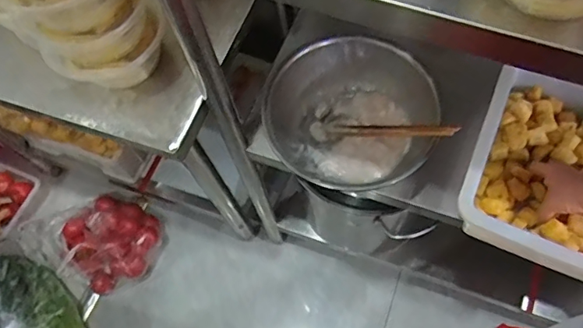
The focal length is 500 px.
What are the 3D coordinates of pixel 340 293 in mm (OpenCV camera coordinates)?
(147, 375, 1445)

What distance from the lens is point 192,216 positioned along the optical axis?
1563mm

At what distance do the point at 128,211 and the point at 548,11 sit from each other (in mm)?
1375

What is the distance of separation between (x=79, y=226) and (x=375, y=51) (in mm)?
1085

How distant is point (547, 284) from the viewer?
1.128 meters

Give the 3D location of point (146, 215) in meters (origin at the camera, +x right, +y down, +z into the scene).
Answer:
(-0.430, 0.156, 1.562)

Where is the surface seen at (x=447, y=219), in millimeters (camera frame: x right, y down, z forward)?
(268, 95, 836)

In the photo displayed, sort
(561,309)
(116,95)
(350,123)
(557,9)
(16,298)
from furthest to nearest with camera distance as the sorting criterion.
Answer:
(16,298), (561,309), (350,123), (116,95), (557,9)

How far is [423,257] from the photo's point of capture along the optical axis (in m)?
1.232

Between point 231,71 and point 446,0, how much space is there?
1.197 metres

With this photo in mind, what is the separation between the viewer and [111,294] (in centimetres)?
152.2

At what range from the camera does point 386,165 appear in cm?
88.1

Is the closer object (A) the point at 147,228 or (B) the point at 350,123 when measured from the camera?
(B) the point at 350,123

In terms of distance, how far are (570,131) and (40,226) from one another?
145.4 cm

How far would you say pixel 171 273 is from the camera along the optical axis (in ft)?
4.894

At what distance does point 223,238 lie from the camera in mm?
1531

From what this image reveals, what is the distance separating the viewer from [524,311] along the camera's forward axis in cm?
121.9

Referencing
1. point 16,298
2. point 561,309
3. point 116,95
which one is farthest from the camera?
point 16,298

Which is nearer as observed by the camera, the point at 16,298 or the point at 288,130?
the point at 288,130

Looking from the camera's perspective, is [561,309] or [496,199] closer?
[496,199]

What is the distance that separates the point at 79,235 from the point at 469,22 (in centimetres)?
141.4

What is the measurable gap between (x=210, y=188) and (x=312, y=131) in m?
0.326

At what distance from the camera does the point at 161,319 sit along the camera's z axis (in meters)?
1.472
